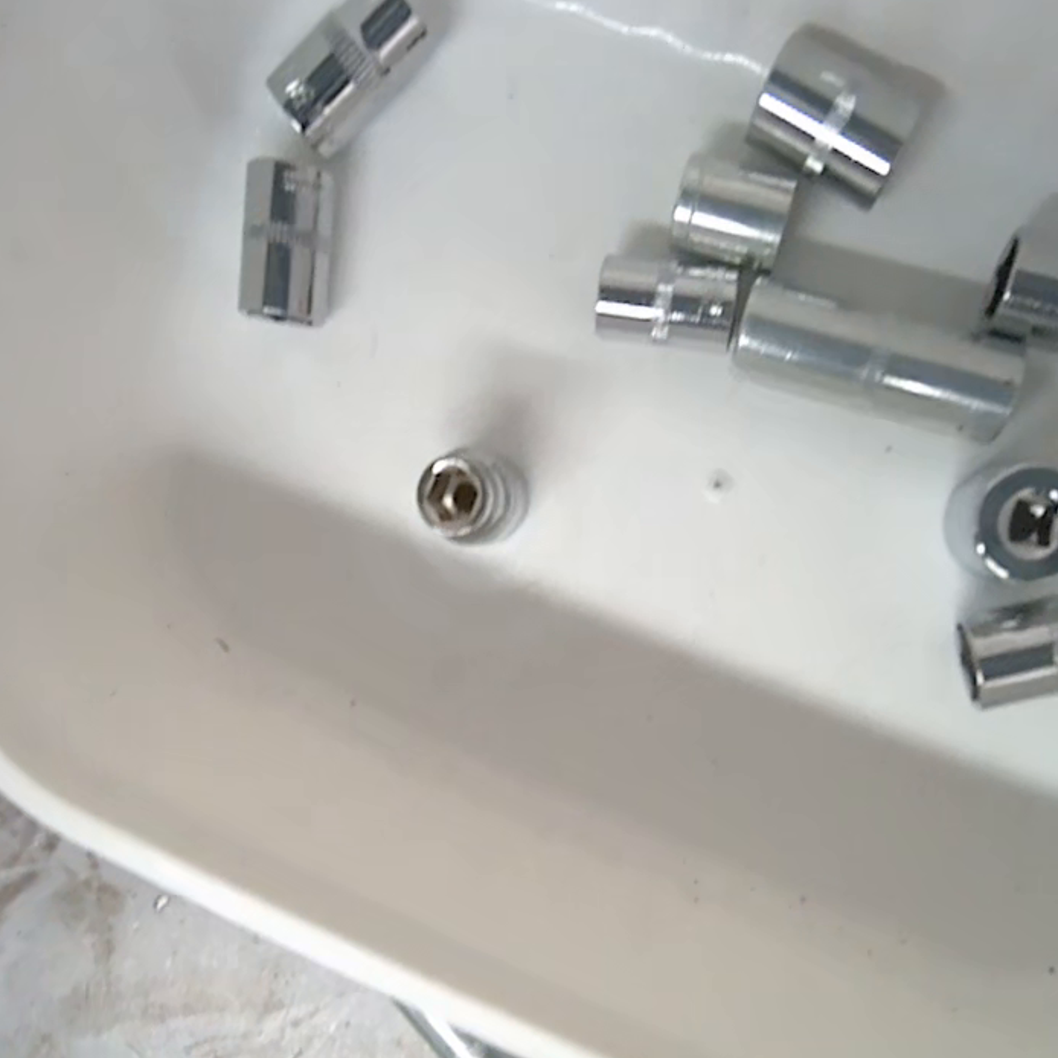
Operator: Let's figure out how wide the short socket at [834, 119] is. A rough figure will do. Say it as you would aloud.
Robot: twenty-six millimetres
